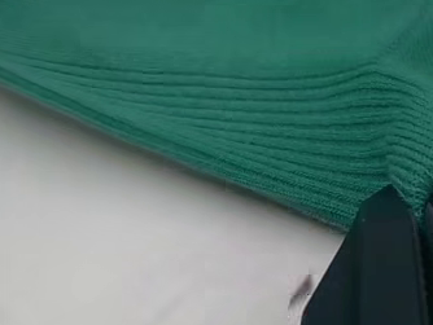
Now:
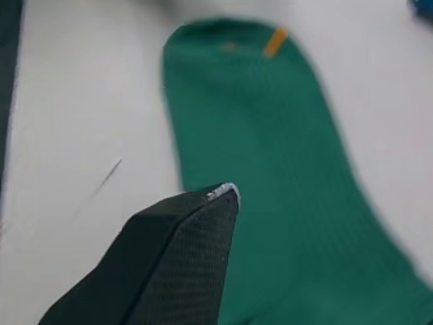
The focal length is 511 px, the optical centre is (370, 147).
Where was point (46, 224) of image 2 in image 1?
out of view
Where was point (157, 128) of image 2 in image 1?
out of view
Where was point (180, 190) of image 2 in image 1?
out of view
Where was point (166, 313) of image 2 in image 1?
on the gripper
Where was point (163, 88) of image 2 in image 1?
out of view
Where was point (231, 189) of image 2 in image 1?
on the gripper
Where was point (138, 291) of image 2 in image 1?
on the gripper
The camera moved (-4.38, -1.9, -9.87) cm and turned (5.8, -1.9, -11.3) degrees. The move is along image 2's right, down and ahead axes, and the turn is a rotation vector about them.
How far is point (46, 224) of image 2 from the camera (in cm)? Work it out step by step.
In image 1: out of view, so can't triangulate
Depth ≈ 21.4 cm
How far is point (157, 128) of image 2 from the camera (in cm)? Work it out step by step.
In image 1: out of view, so can't triangulate
Depth ≈ 25.0 cm
